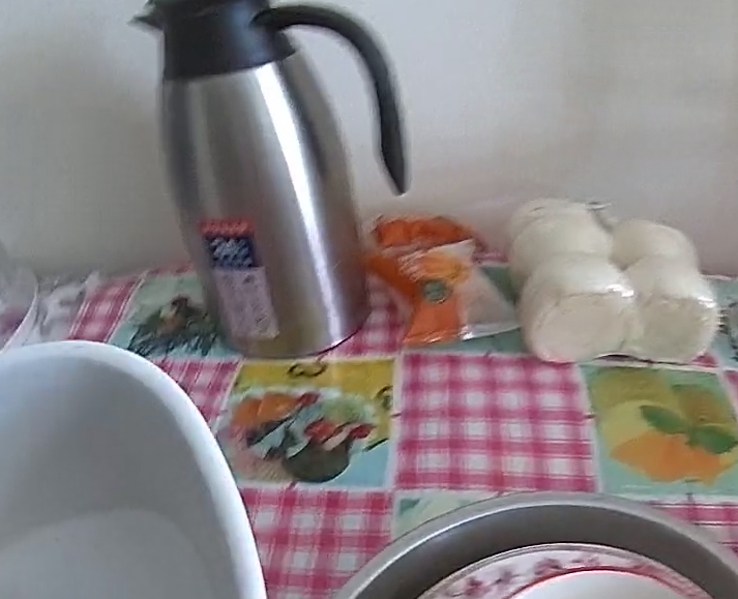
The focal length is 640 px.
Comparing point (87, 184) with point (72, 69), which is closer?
point (72, 69)

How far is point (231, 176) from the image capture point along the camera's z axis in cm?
39.3

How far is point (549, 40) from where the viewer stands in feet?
1.594

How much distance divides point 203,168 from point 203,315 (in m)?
0.170

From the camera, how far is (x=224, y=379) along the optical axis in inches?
17.76

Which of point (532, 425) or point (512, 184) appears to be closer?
point (532, 425)

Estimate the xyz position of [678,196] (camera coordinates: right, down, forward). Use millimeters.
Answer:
(289, -114, 544)

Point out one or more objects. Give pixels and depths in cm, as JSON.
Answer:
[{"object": "large white bowl", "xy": [56, 547], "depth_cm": 13.6}, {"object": "metal pan", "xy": [521, 519], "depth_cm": 26.4}, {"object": "steel thermos jug", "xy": [274, 215], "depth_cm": 40.5}, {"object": "orange packet", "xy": [423, 268], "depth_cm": 46.5}]

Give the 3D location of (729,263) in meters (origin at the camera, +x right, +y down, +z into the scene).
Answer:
(0.361, -0.062, 0.569)

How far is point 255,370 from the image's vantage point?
45.6 cm

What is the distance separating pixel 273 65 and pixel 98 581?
0.326 meters

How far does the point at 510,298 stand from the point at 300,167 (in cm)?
17.6

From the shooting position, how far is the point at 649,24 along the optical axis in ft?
1.522

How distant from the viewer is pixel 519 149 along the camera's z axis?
1.781 ft

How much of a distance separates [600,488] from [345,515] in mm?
153

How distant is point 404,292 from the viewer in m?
0.467

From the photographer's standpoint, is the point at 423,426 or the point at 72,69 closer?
the point at 423,426

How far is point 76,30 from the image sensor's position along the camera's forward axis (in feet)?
1.622
